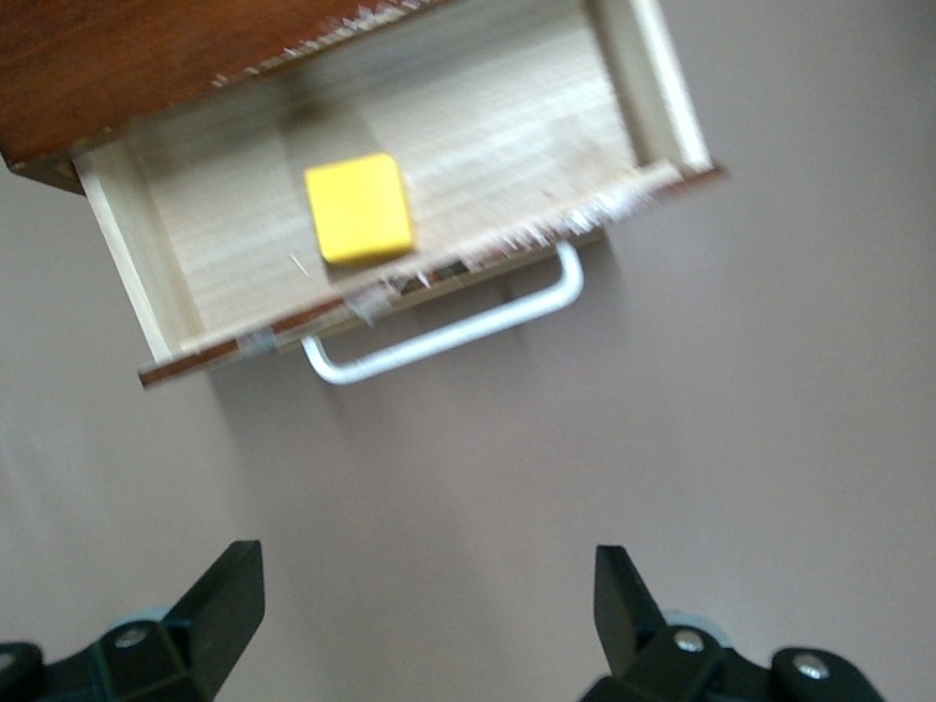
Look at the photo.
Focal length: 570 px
What is the distance between the camera and the handle, in centimetres? Answer in JSON. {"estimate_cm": 34.0}
Measure the width of the block from the image. In centimetres, please. Answer in JSON. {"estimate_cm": 5.2}
depth from camera for the block
In centimetres, please. Answer in JSON. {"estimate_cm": 31.1}
